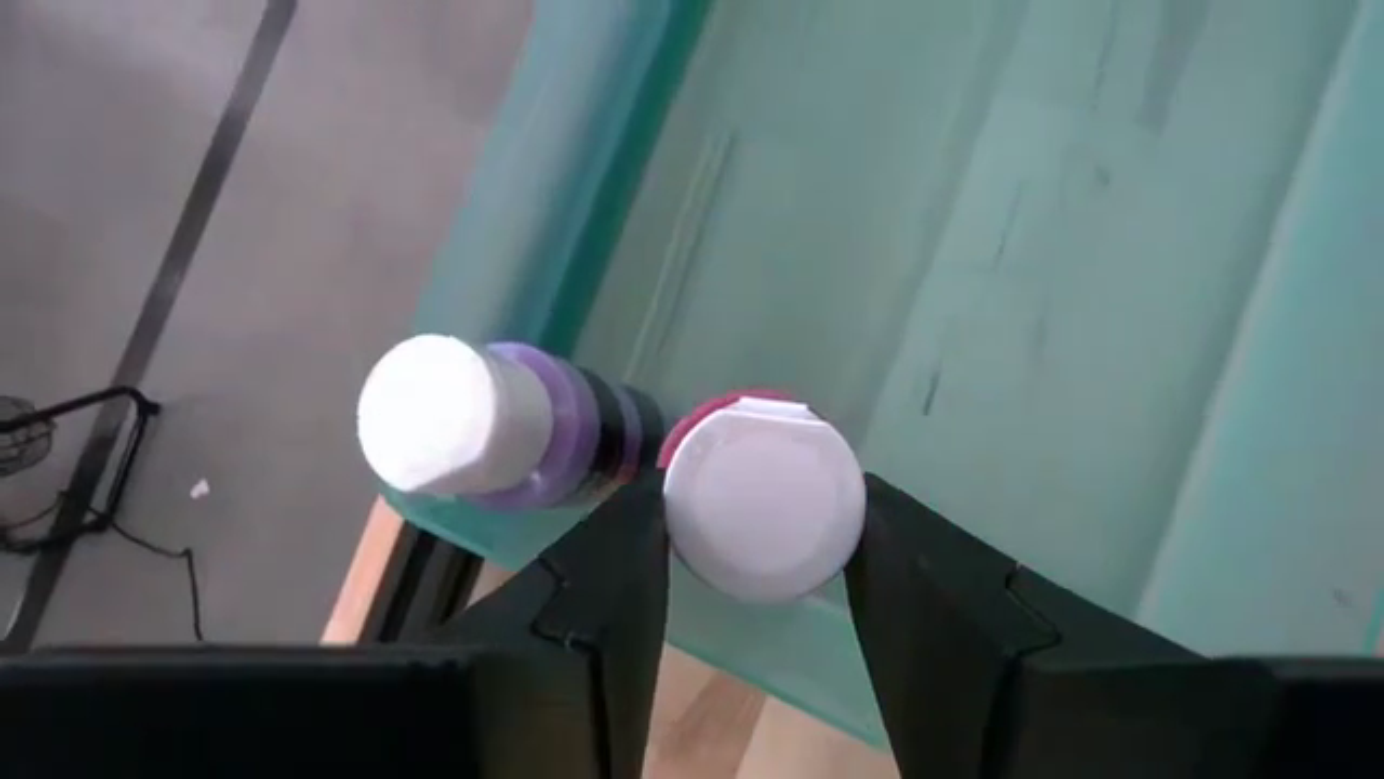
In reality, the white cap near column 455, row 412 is 0.031 metres wide.
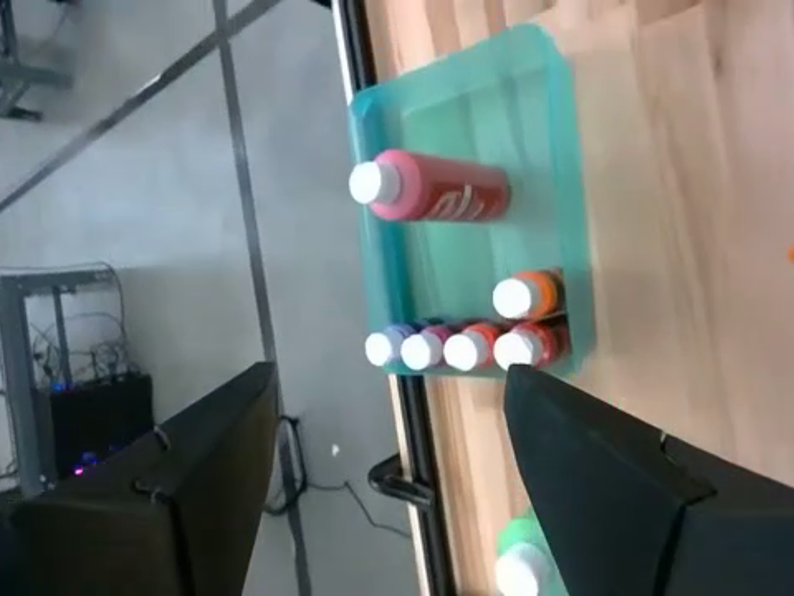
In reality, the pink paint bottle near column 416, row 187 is 0.044 metres wide.
